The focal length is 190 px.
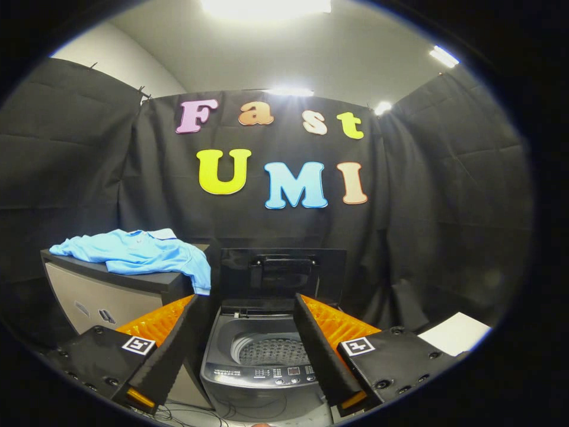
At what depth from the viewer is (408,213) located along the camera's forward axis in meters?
0.966

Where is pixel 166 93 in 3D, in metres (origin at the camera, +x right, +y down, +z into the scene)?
(-1.282, -1.663, 1.539)

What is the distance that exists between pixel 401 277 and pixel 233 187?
3.768ft

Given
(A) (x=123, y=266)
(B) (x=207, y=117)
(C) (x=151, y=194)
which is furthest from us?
(B) (x=207, y=117)

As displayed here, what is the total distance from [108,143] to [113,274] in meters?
1.011

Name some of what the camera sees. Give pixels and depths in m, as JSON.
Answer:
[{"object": "dark grey top-loading washing machine", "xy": [259, 355], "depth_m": 0.379}, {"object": "light blue polo shirt", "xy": [138, 253], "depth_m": 0.295}, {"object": "grey cabinet", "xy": [105, 296], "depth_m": 0.219}]

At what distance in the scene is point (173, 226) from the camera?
97.7 cm

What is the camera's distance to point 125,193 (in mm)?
836

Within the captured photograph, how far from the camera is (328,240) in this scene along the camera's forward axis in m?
1.097

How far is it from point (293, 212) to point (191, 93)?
1220 millimetres

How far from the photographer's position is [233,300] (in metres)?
0.503

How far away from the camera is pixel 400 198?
1021 mm

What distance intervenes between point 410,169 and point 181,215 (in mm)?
1414

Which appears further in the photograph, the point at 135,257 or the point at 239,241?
the point at 239,241

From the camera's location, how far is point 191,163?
1033mm

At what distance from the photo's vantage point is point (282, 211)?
1.088 m

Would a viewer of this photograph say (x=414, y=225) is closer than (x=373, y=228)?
Yes

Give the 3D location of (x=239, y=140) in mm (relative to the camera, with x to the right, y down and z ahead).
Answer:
(-261, -522, 1106)
